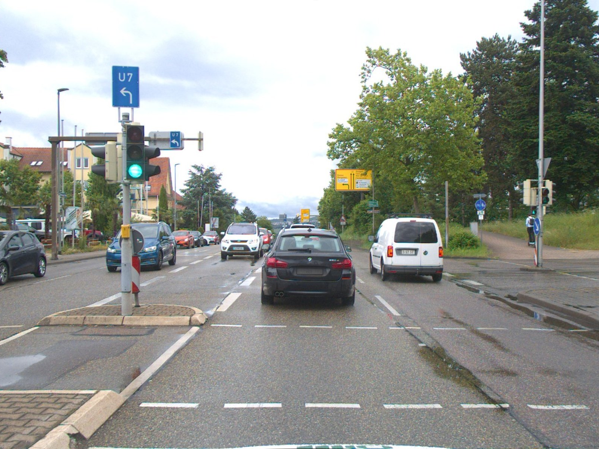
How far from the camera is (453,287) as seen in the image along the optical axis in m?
15.7

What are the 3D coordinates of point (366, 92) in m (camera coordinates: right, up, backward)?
(4.92, 9.22, -44.30)

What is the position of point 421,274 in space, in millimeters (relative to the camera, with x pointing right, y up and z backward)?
(3512, -1374, -17301)

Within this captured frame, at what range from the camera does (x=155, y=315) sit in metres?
9.43

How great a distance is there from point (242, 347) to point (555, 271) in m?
15.9

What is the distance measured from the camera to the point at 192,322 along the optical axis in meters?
9.34

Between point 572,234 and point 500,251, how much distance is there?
5.53 meters

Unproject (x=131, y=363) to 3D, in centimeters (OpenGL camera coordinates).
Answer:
(-188, -149, -686)

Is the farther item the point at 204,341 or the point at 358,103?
the point at 358,103

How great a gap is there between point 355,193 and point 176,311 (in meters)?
50.8

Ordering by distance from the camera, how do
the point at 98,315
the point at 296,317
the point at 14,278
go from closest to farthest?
the point at 98,315 < the point at 296,317 < the point at 14,278

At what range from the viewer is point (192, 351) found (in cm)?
734

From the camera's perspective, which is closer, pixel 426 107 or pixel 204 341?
pixel 204 341

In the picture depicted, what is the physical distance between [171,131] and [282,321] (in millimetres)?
20929

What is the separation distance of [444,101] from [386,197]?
463 inches

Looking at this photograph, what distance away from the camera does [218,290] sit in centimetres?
1434

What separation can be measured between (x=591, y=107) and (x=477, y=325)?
40.3 m

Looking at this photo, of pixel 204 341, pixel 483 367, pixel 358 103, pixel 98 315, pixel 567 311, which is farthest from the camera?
pixel 358 103

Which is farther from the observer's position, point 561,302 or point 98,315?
point 561,302

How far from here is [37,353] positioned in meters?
7.42

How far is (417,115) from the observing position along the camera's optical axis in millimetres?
38955

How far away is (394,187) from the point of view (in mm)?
53329

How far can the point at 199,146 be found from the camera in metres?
29.4
